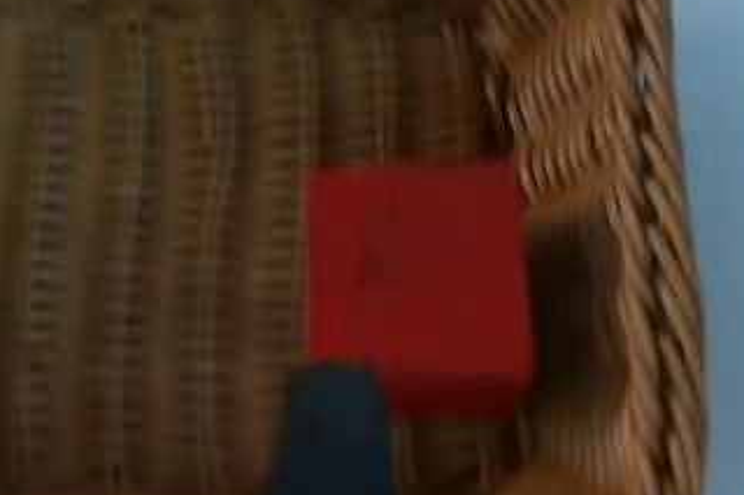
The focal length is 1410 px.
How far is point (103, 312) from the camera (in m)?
0.370
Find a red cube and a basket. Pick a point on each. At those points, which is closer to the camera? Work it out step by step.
Red cube: at (415, 240), depth ≈ 31.8 cm
Basket: at (84, 36), depth ≈ 40.0 cm
Compare the depths: 31.8 < 40.0
Closer: red cube
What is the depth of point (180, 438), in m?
0.357
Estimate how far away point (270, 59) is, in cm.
39.2
